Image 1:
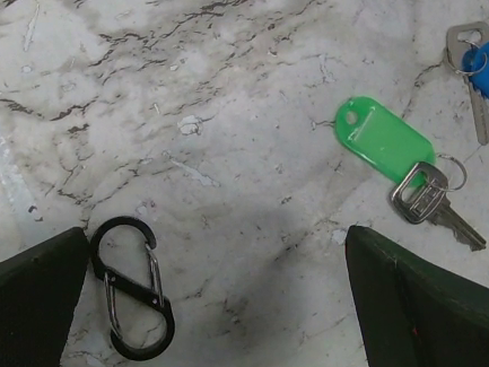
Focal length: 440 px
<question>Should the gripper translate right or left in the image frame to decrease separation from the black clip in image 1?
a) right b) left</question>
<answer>b</answer>
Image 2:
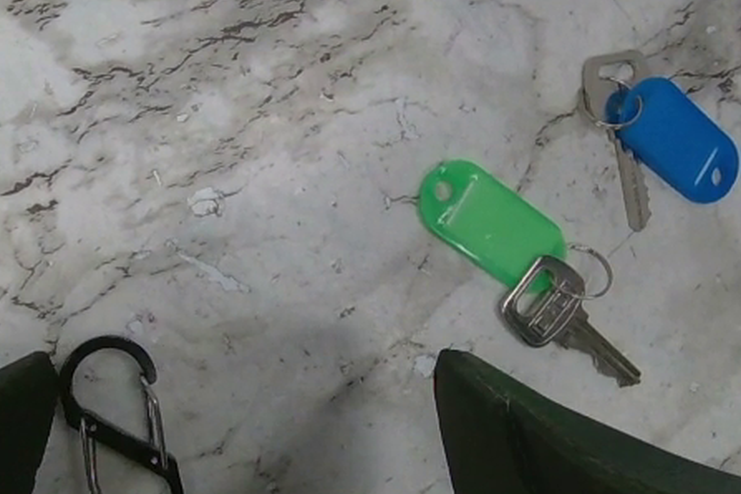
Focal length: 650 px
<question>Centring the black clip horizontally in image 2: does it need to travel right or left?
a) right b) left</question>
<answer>a</answer>
